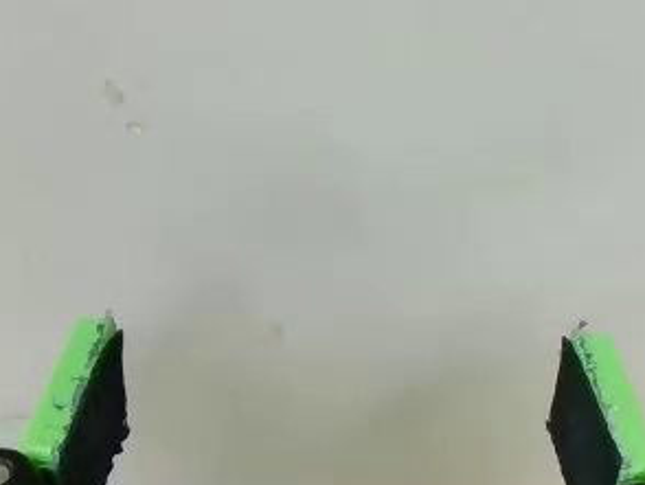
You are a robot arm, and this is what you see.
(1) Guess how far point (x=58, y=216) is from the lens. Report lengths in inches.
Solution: approximately 9.8 inches
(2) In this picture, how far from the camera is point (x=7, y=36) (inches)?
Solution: approximately 9.9 inches
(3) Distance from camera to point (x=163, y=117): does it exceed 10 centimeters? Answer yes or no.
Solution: yes
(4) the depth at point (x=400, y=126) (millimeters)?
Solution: approximately 237 millimeters
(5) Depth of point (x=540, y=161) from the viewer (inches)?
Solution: approximately 9.2 inches
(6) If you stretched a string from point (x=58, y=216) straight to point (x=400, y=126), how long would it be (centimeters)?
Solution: approximately 11.4 centimeters
